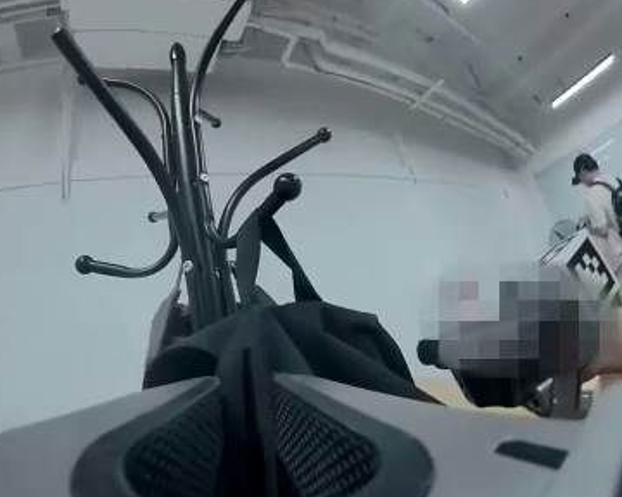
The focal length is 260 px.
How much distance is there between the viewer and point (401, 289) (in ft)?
6.087

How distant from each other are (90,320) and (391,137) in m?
2.739

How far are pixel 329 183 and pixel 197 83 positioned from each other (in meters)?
1.559

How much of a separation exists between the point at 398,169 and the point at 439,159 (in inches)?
34.60

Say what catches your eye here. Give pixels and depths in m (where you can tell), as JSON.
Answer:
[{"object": "strap", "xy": [279, 237]}, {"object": "coat rack", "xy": [187, 178], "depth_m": 0.255}]

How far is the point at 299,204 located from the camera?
162.7 cm

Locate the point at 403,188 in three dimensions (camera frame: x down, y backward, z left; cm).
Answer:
(-50.1, -225.2, -80.3)

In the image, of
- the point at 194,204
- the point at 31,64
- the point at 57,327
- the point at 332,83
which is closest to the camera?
the point at 194,204

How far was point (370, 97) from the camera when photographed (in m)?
2.531

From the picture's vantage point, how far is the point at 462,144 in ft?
10.940

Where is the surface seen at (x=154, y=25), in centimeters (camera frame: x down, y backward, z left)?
(-125.5, -97.8, 77.5)

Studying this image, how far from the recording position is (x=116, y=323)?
0.908 m

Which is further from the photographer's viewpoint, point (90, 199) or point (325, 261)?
point (325, 261)

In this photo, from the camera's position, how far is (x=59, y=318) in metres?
0.771

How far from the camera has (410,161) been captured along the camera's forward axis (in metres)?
2.472

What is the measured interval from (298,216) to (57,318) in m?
1.386

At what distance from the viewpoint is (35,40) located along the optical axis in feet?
2.689

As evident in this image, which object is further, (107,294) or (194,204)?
(107,294)
